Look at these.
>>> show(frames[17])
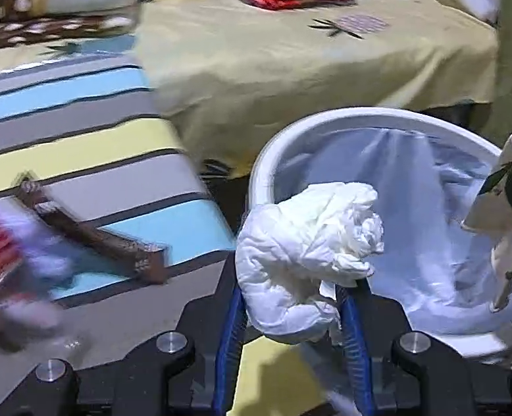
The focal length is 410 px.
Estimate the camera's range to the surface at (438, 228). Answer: 372 millimeters
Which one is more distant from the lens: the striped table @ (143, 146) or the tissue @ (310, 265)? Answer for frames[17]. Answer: the striped table
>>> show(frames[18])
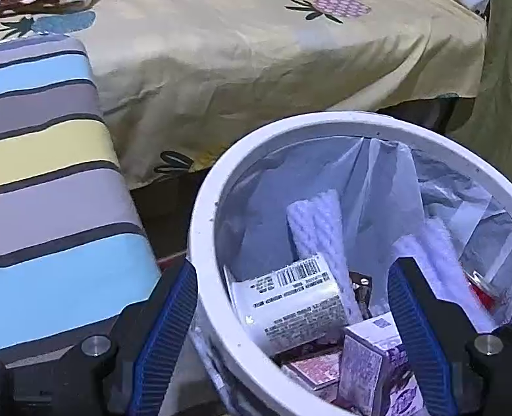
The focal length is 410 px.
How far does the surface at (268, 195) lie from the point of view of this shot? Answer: 284 millimeters
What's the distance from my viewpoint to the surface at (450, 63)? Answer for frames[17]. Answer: 751 millimeters
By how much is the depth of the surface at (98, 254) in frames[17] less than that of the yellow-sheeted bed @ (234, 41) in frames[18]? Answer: 335 millimeters
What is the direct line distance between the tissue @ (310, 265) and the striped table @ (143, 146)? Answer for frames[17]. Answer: 226 millimeters
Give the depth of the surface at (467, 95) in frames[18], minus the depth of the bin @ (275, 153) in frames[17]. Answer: 516 millimeters
